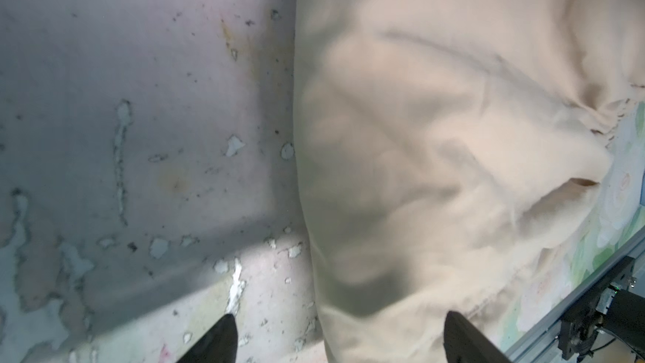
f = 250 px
Need the left-right offset of the beige cloth at (478, 54) wrt the fingertips.
1) right: 6.4 cm
2) left: 6.4 cm
-> 1
What forward distance along the tool axis separates the fingertips from the beige cloth at (478, 54)?
1) 2.8 cm
2) 4.1 cm
3) 9.0 cm
4) 6.1 cm
-> 4
Along the gripper frame's vertical axis, how far is the beige cloth at (478, 54) from where the gripper points?
1) down: 8.4 cm
2) up: 8.4 cm
-> 2
